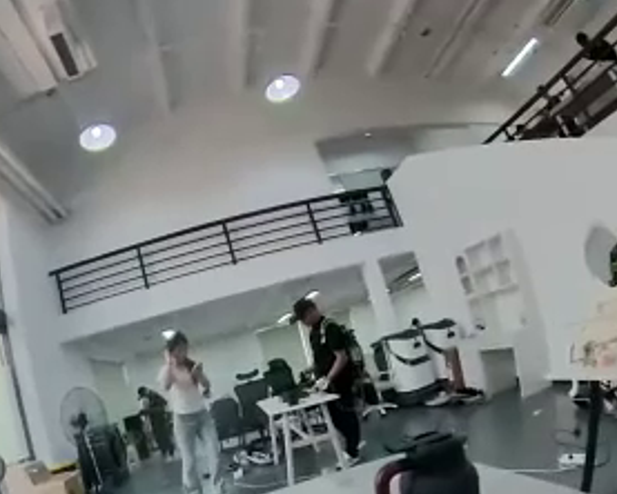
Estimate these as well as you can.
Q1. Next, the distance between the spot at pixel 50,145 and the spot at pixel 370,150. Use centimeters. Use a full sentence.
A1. The estimated distance from the spot at pixel 370,150 to the spot at pixel 50,145 is 644 cm.

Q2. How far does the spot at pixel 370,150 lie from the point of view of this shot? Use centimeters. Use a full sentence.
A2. The depth of the spot at pixel 370,150 is 814 cm.

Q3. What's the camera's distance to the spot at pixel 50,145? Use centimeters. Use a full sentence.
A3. The camera is separated from the spot at pixel 50,145 by 490 cm.

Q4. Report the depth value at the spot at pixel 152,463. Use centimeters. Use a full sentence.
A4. Measured from the camera, the spot at pixel 152,463 is 411 cm away.

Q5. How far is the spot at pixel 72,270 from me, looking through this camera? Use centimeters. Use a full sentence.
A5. Along the camera's viewing axis, the spot at pixel 72,270 is 466 cm out.

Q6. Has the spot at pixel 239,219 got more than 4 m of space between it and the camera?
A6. Yes

